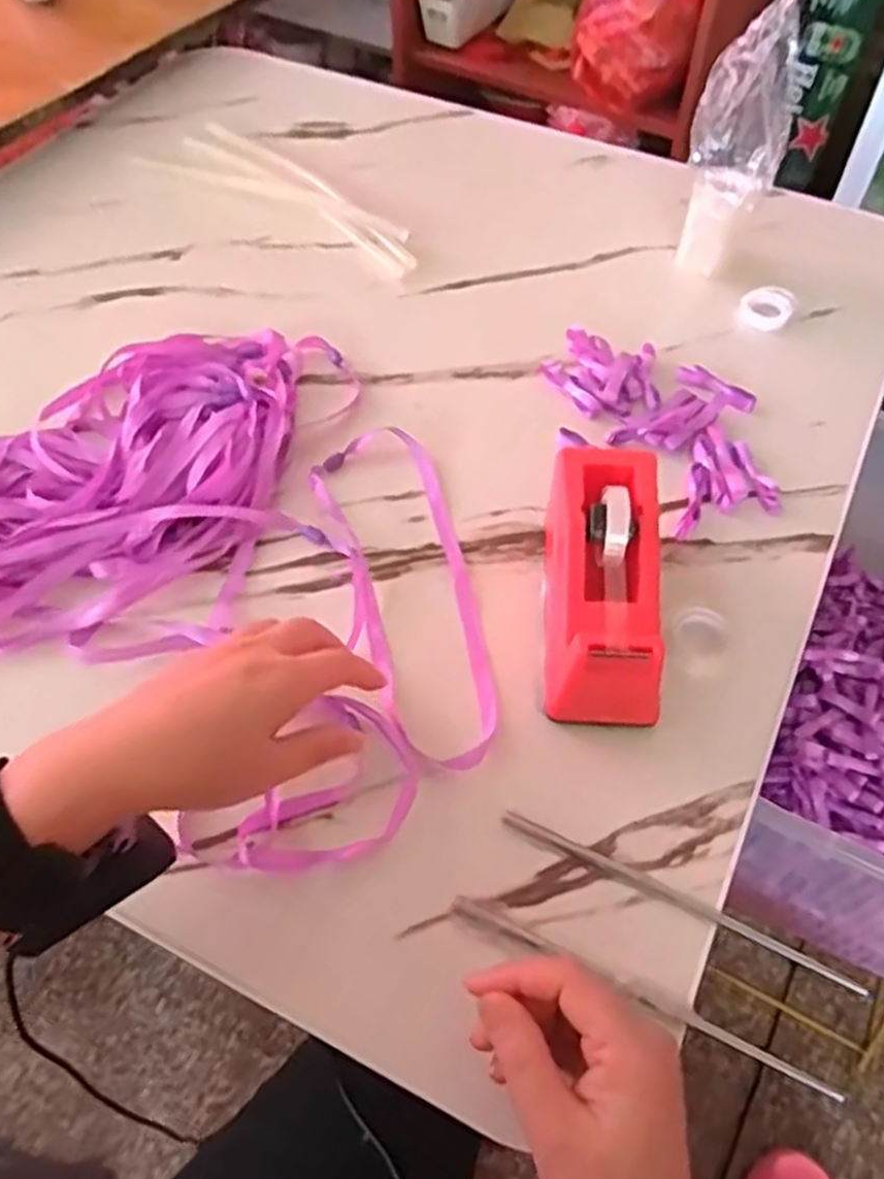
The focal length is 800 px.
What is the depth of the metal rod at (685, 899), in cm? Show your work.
Edges: (502, 816), (870, 992)
True span ~ 19.8 cm
Span in pixels = sqrt((870 - 502)**2 + (992 - 816)**2) = 408 px
Distance = focal length * true span / span in pixels = 800 * 19.8 / 408 = 38.8 cm
